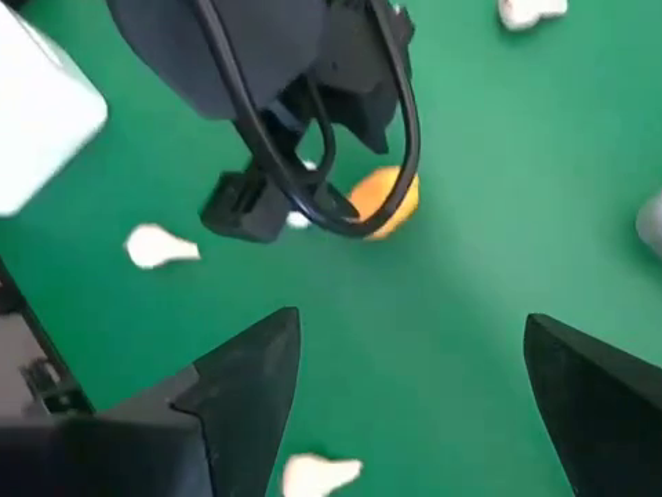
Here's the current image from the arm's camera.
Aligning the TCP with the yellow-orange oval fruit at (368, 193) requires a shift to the left.
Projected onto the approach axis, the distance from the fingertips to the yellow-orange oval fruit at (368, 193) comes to 11.3 in.
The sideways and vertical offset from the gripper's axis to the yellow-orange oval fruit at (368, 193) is 0.6 in left and 1.4 in down.
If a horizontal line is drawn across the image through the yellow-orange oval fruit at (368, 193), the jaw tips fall below it.
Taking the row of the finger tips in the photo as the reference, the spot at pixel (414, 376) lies below it.
